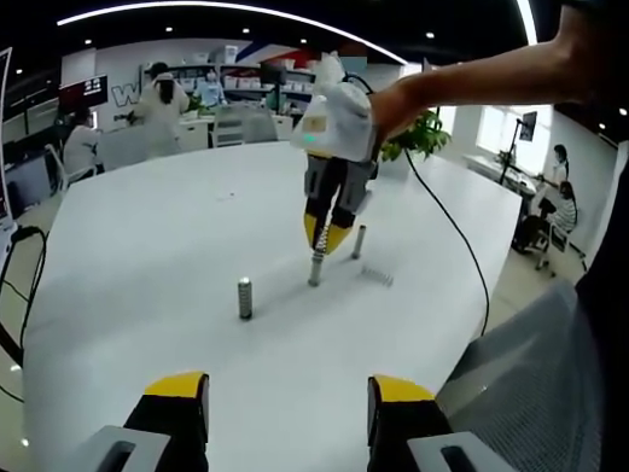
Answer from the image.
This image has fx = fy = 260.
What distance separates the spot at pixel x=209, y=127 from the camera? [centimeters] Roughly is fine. ~275 cm.
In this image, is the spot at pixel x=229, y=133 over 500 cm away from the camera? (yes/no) No.
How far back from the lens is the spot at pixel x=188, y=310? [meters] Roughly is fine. ~0.28 m.
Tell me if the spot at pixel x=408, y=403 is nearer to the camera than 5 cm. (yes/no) No.
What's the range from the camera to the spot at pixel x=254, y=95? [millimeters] ~5087 mm.
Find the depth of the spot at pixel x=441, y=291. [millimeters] ~382 mm.
